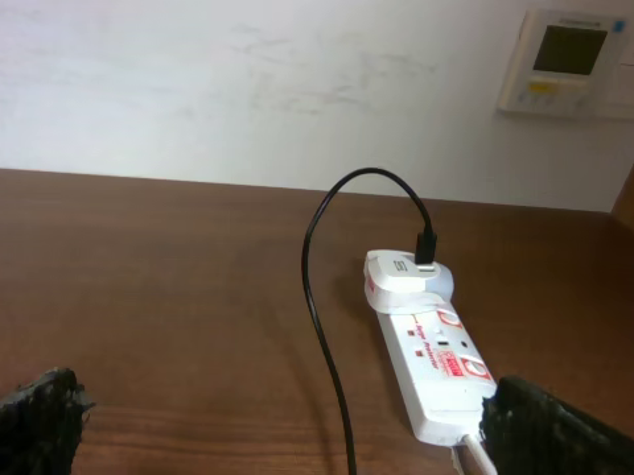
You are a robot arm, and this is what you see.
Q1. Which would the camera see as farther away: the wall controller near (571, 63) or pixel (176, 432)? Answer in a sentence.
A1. Of the wall controller near (571, 63) and pixel (176, 432), the more remote from the camera is the wall controller near (571, 63).

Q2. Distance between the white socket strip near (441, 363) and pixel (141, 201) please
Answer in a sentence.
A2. The distance from the white socket strip near (441, 363) to pixel (141, 201) is 41.2 centimeters.

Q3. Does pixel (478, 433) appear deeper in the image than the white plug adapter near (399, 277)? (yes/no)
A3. No

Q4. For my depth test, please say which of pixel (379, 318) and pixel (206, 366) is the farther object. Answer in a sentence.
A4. Of pixel (379, 318) and pixel (206, 366), the camera is farther from pixel (379, 318).

